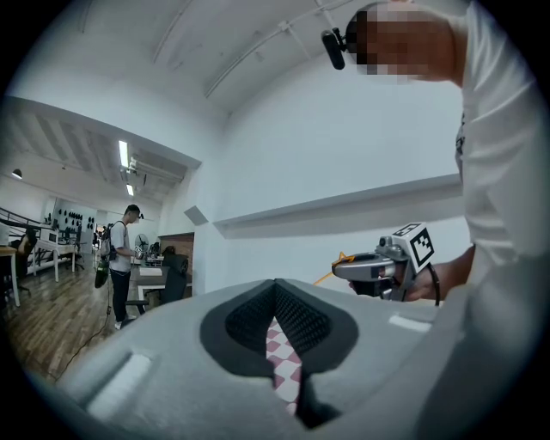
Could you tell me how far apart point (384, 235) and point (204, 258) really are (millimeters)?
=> 1391 millimeters.
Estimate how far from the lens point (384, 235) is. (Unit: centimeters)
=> 51.2 centimeters.
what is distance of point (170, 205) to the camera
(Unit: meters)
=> 3.311 meters.
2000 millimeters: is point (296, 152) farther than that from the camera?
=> No.
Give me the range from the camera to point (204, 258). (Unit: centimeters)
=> 112.9 centimeters.
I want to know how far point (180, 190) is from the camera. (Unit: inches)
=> 107.7 inches.
